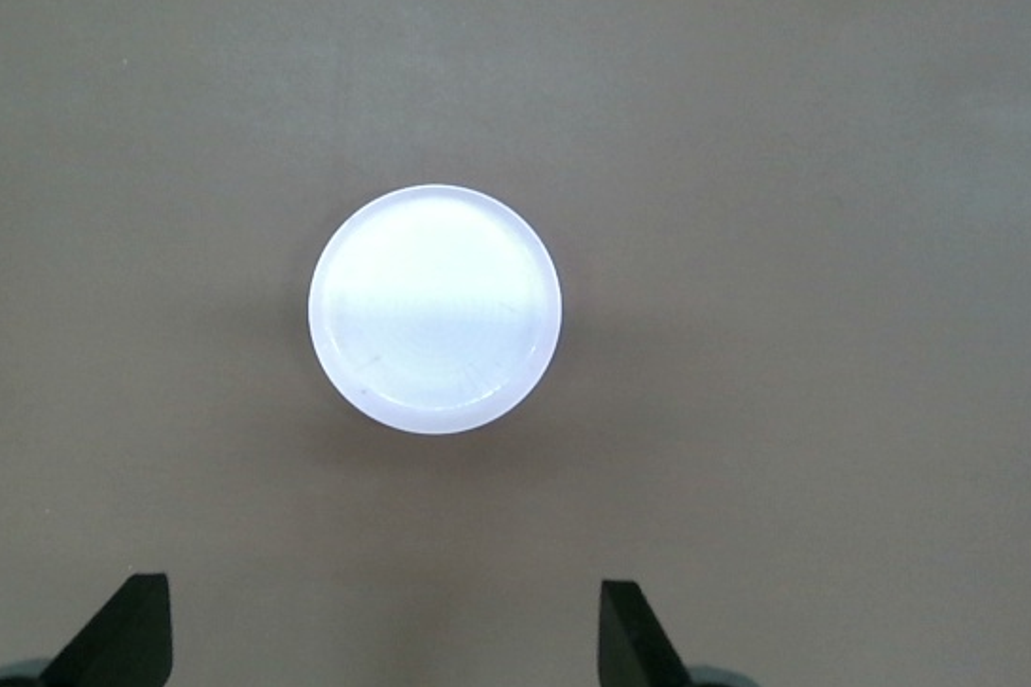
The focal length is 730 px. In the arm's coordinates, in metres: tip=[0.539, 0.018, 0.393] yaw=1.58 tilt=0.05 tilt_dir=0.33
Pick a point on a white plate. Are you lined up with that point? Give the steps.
White plate: at (432, 294)
Going straight down, the gripper lands at: (411, 324)
Offset right in the image ~ 0.016 m
Offset up in the image ~ 0.023 m
Image right, in the arm's axes = (cos(yaw), sin(yaw)) = (cos(1.58), sin(1.58)) = (-0.009, 1.000)
Image up, in the arm's axes = (-sin(yaw), cos(yaw)) = (-1.000, -0.009)
Move = offset right * image right + offset up * image up = 0.016 * (-0.009, 1.000) + 0.023 * (-1.000, -0.009) = (-0.023, 0.016) m
Goal = tip + move = (0.539, 0.018) + (-0.023, 0.016) = (0.516, 0.034) m
Distance to move = sqrt((-0.023)**2 + 0.016**2) = 0.028 m
Lined up (within 0.02 m)? 0.028 >= 0.02, so no
